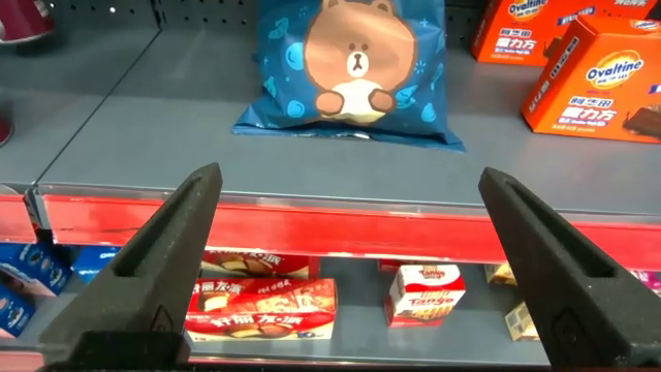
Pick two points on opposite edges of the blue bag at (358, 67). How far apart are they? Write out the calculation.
Physical size ≈ 16.8 cm
Edges: (256, 60), (444, 74)
Size in pixels = √((444 - 256)² + (74 - 60)²) = 189 px
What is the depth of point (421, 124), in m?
0.311
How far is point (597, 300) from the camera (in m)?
0.071
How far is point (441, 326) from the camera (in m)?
0.631
